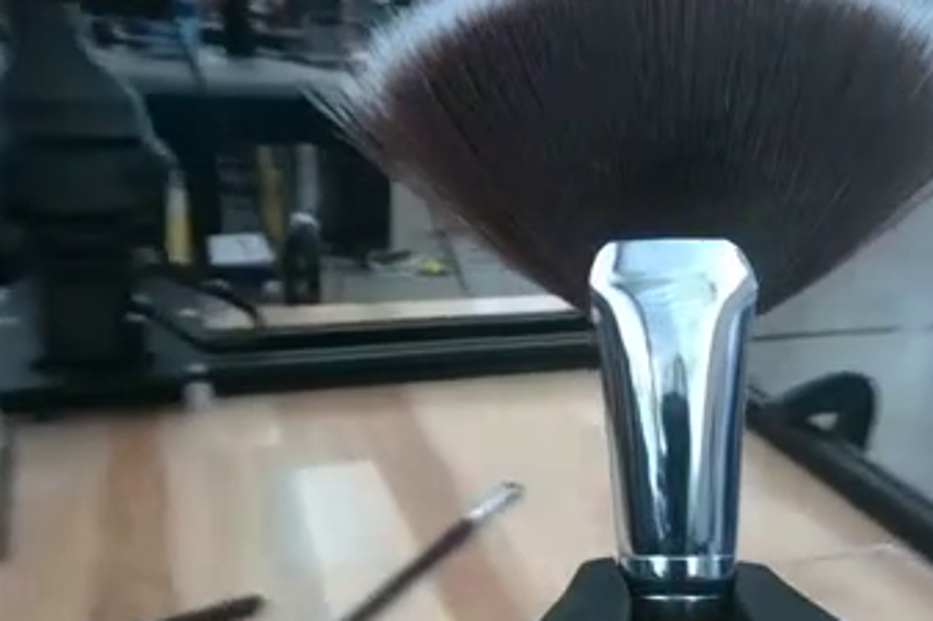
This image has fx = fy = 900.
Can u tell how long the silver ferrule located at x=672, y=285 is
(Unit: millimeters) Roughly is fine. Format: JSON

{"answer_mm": 38}

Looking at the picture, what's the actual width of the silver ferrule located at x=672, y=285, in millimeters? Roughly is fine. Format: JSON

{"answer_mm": 14}

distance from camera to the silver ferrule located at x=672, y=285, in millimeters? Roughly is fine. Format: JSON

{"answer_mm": 95}

